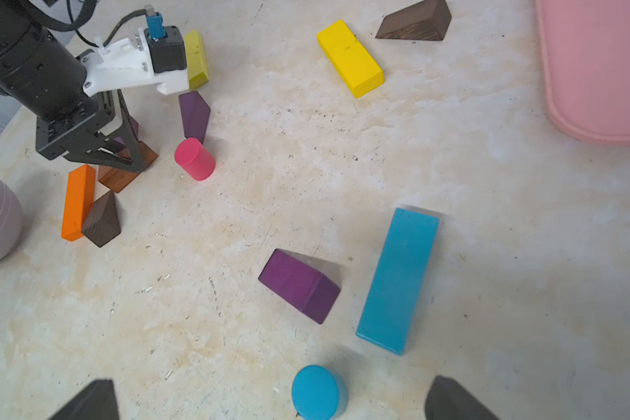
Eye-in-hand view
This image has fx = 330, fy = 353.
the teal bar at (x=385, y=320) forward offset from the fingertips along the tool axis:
9 centimeters
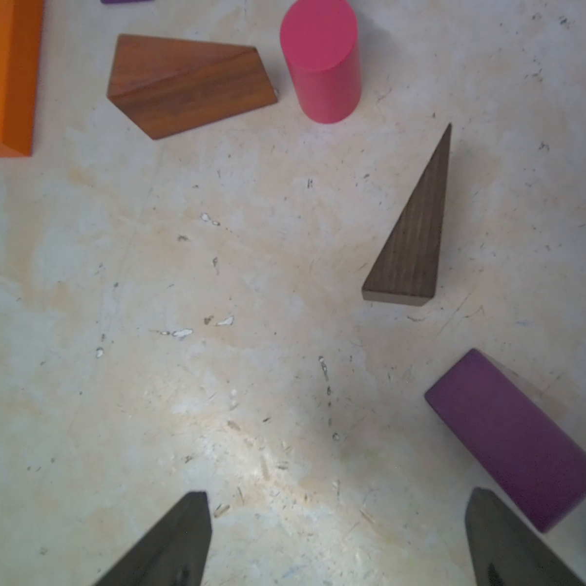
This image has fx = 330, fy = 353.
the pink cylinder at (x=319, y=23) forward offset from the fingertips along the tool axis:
9 centimeters
